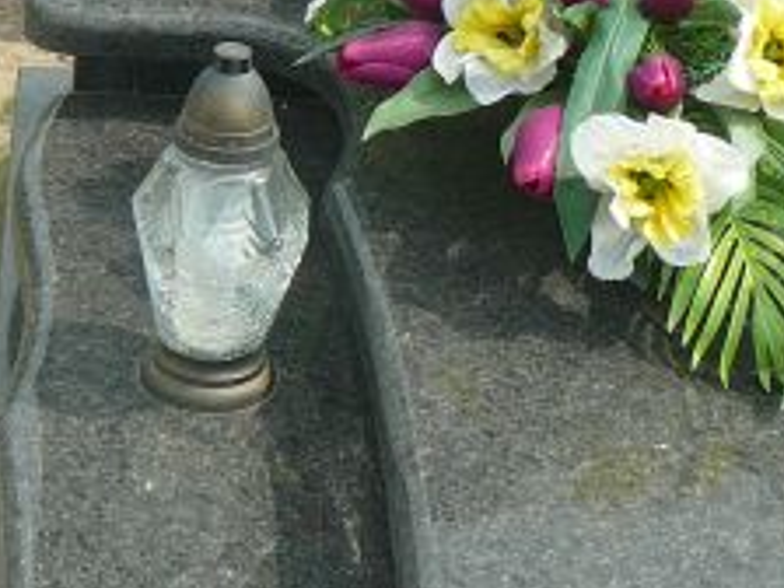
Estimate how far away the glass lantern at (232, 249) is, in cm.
192.2
